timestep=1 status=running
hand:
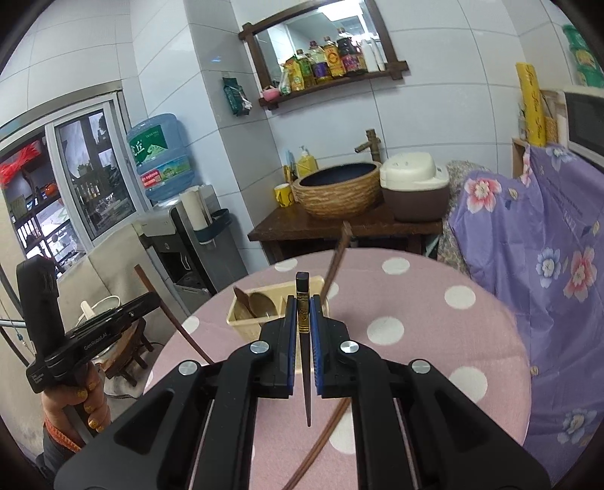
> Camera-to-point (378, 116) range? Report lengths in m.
0.929 meters.
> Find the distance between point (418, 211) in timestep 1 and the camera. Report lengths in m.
0.642 meters.
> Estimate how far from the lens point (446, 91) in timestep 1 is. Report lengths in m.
0.727 meters.
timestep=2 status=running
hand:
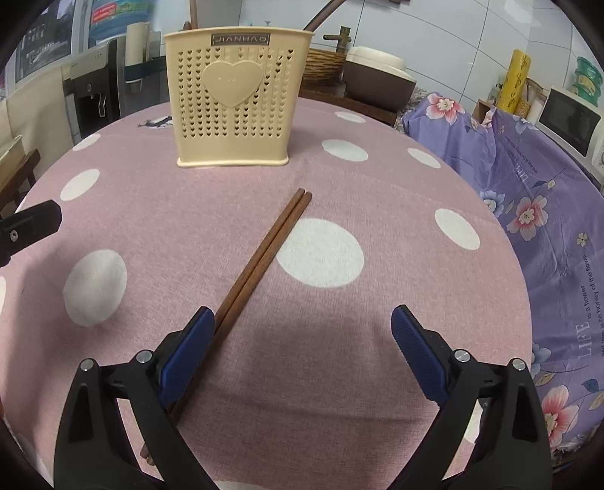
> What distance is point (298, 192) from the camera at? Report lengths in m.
0.212 meters.
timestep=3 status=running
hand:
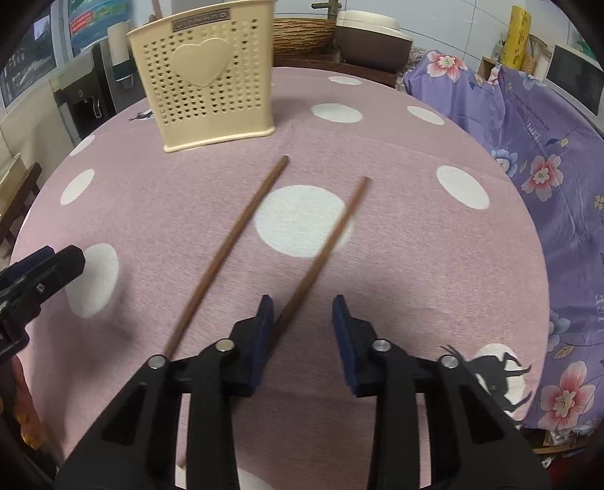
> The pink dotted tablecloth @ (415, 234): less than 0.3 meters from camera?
Yes.
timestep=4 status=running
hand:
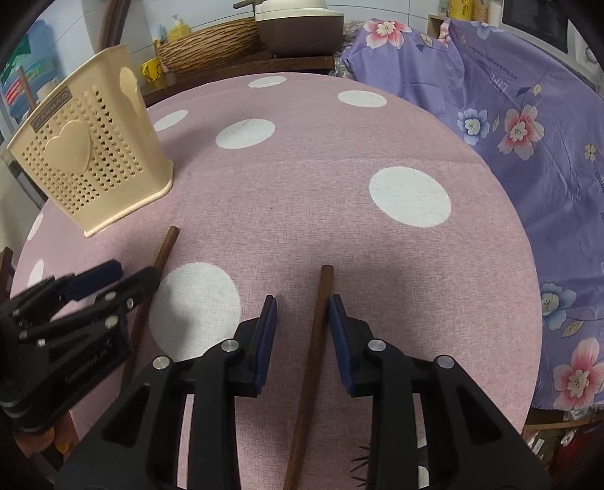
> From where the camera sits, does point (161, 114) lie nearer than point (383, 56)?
Yes.
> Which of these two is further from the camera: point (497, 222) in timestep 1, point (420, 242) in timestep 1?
Point (420, 242) in timestep 1.
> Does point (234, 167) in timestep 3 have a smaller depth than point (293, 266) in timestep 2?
No.
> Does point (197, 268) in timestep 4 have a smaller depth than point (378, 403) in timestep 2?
No.
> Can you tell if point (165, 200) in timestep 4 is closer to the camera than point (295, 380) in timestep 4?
No.
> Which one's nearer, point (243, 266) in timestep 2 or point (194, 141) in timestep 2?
Point (243, 266) in timestep 2.
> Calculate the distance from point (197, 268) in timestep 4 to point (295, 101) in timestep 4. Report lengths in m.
0.257 meters.
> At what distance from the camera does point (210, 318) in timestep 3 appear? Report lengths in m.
0.120 meters.
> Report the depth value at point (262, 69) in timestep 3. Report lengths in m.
0.168 meters.
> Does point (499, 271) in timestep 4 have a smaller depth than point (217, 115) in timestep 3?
Yes.
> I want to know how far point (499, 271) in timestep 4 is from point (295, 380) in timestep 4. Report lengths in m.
0.158 meters.
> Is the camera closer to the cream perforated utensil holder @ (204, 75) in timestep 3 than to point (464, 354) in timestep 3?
No.
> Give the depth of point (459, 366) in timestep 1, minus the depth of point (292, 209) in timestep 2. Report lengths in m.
0.067 meters.
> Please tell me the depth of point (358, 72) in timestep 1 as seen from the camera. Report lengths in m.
0.765 meters.
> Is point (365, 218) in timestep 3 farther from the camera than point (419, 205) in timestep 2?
No.
